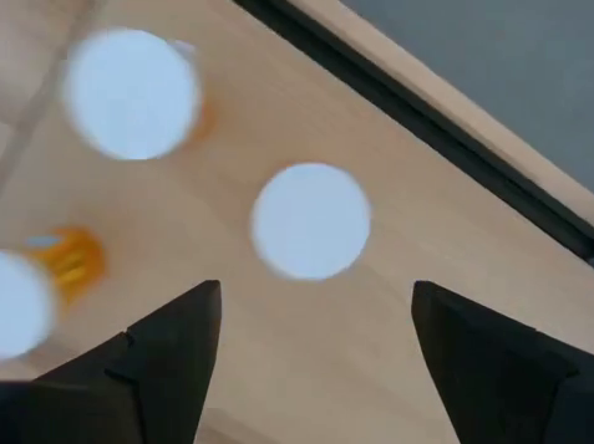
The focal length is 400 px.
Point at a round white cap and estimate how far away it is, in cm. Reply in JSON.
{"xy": [309, 224], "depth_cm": 16.1}
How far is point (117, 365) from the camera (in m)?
0.06
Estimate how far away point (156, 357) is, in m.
0.07
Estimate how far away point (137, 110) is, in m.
0.15
